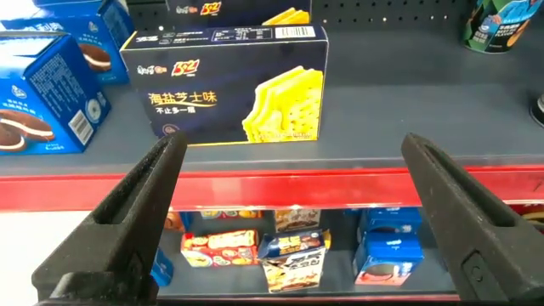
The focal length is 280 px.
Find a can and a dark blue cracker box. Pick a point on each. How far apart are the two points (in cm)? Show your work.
Can: pixel (499, 18), depth ≈ 36.4 cm
Dark blue cracker box: pixel (53, 101), depth ≈ 25.5 cm
Gap across the image ≈ 51.8 cm
Depth gap = 36.4 − 25.5 = 10.9 cm
Straight-line distance = √(gap across the image² + depth gap²) = √(51.8² + 10.9²) = 52.9 cm
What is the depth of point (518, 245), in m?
0.07
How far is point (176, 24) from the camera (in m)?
0.33
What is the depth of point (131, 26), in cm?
39.7
